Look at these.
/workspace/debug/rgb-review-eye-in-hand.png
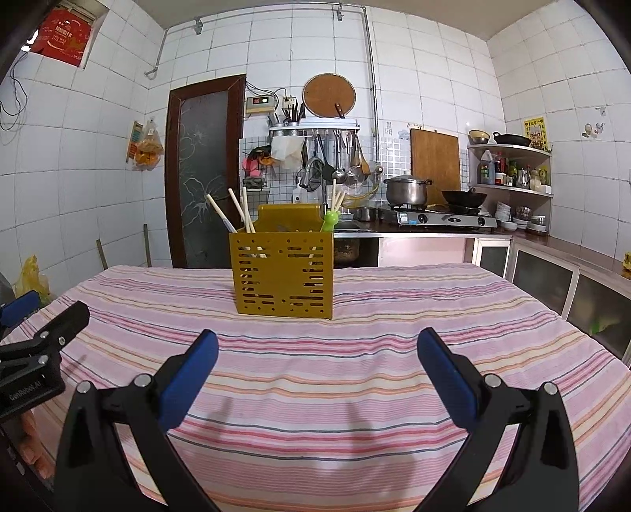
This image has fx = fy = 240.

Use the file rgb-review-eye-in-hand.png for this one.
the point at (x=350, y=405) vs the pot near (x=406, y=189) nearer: the point at (x=350, y=405)
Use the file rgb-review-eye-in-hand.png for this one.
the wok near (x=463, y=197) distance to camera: 124 centimetres
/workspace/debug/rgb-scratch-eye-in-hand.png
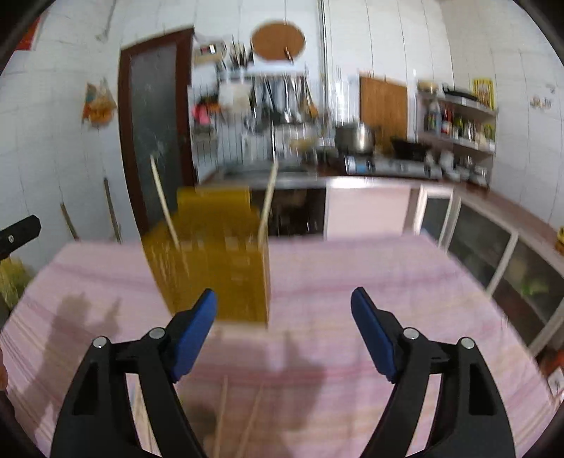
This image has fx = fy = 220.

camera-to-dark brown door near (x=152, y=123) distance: 125 centimetres
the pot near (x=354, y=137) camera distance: 105 centimetres
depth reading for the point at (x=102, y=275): 34 centimetres
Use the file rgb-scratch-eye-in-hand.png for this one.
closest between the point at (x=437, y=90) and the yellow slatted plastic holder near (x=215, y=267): the yellow slatted plastic holder near (x=215, y=267)
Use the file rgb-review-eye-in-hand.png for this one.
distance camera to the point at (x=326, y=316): 35 centimetres
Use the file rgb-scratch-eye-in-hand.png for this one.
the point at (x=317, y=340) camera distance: 25 centimetres
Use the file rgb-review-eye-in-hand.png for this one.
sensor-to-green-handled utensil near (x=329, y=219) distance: 33 centimetres
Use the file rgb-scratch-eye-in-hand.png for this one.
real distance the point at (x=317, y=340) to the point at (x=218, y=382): 13 centimetres
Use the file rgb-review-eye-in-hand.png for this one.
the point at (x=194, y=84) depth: 134 centimetres
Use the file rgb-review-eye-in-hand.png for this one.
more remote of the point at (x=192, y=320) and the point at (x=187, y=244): the point at (x=187, y=244)
